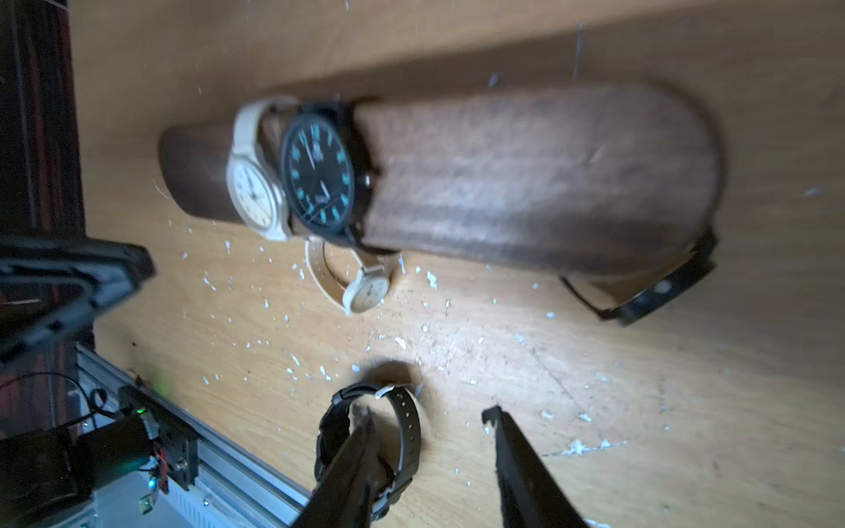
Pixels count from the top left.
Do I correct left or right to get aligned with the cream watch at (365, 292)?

The cream watch at (365, 292)? left.

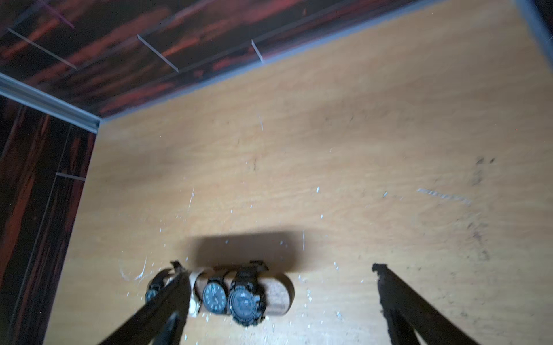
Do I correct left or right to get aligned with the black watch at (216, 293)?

The black watch at (216, 293)? left.

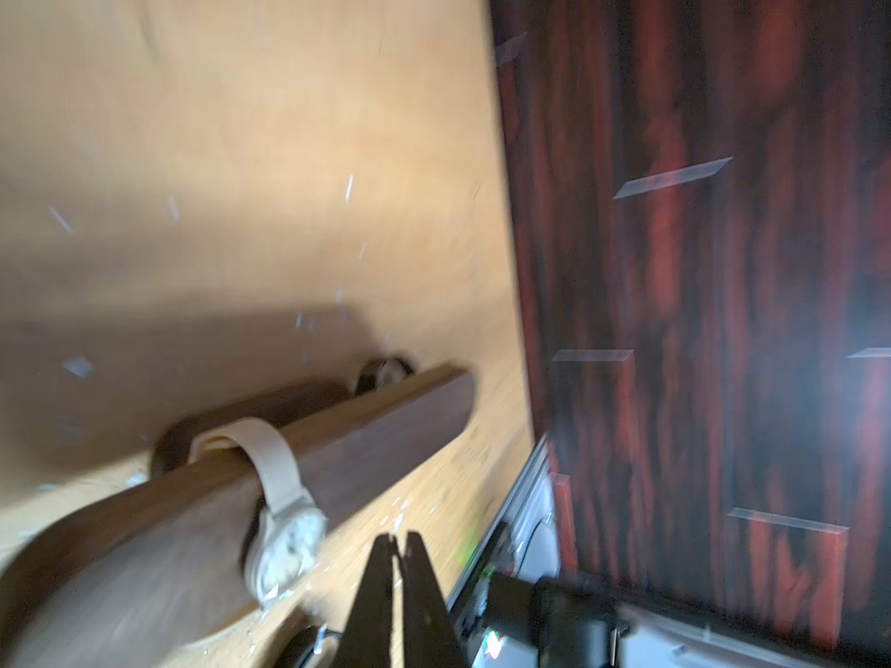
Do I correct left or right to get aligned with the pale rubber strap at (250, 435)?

The pale rubber strap at (250, 435)? left.

